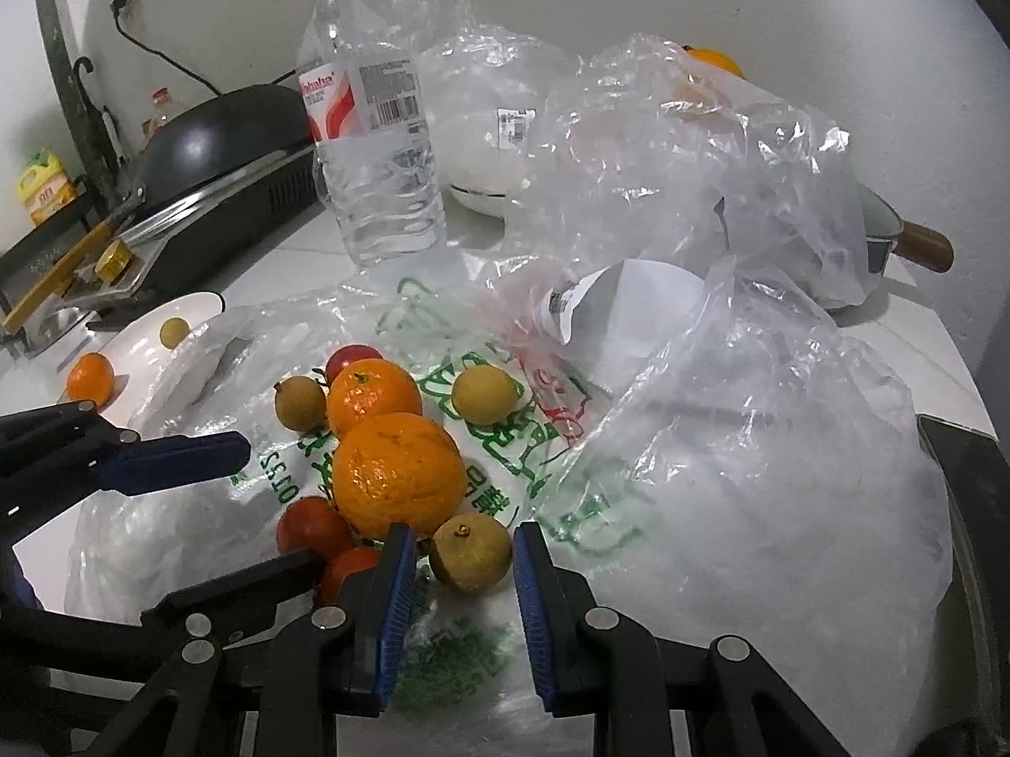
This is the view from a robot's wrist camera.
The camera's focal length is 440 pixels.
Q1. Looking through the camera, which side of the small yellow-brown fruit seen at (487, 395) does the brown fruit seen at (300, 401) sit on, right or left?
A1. left

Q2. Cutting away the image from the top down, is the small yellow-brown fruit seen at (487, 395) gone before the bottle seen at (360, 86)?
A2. no

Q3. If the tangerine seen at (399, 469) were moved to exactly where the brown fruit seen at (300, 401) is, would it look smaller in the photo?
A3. yes

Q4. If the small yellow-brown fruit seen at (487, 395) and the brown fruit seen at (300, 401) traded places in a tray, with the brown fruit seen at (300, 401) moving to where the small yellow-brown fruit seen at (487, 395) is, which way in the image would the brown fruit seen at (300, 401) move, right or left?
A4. right

